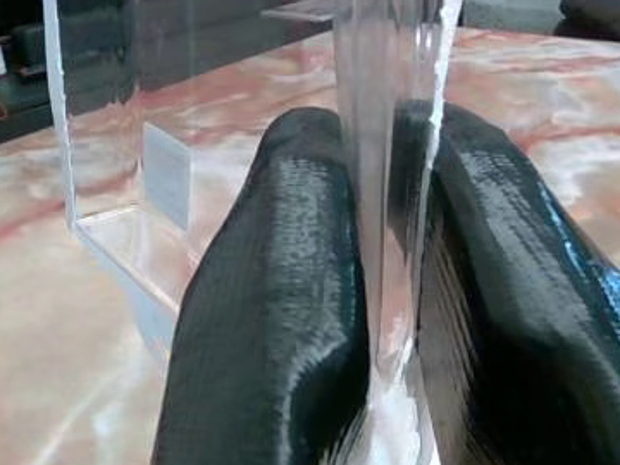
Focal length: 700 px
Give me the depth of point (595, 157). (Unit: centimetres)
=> About 44.7 centimetres.
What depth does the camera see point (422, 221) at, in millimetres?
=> About 76 millimetres.
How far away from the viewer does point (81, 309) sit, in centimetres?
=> About 33.3 centimetres.
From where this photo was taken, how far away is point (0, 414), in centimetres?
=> About 27.3 centimetres.
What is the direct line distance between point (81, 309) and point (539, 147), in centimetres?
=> About 30.6 centimetres.
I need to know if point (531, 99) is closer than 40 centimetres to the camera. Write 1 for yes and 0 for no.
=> 0
